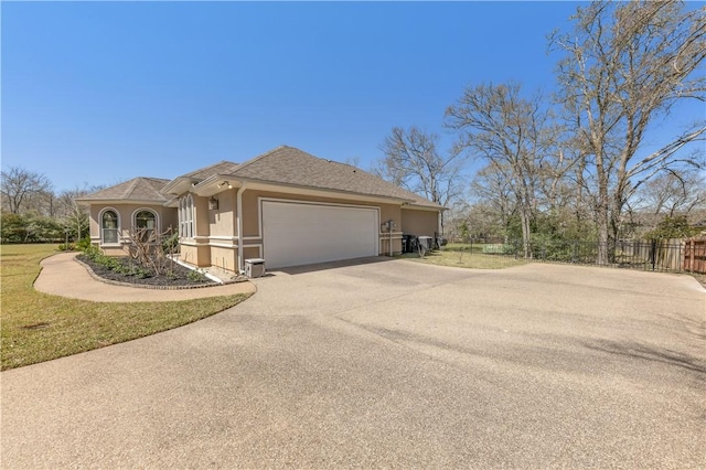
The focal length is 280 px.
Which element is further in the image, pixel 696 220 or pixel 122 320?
pixel 696 220

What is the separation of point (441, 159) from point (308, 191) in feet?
77.2

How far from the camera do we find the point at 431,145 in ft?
97.8

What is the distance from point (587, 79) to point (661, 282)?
31.9 ft

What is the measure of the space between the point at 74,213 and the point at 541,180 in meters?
33.3

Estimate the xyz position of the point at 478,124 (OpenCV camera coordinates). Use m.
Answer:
(7.58, -6.72, 16.78)

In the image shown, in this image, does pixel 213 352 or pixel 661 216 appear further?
pixel 661 216

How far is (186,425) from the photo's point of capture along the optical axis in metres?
2.23

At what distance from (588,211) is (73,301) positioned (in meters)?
21.4

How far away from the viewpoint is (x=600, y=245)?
11953 millimetres

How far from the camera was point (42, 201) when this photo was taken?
40188mm

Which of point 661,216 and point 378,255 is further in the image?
point 661,216

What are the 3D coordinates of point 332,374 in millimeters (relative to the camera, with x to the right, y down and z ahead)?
(-223, 1524, 3025)

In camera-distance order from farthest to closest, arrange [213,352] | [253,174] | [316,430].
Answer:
1. [253,174]
2. [213,352]
3. [316,430]

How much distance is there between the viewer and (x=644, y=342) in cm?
392

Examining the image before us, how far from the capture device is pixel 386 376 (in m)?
2.98

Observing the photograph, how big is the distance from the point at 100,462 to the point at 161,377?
1181mm

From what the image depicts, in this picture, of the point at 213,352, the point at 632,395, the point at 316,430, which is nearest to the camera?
the point at 316,430

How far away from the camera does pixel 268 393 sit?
2686mm

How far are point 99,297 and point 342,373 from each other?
6.63m

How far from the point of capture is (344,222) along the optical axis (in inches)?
496

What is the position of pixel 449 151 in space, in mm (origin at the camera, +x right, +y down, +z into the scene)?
(7381, -6369, 21188)

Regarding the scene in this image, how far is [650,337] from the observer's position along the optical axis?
162 inches
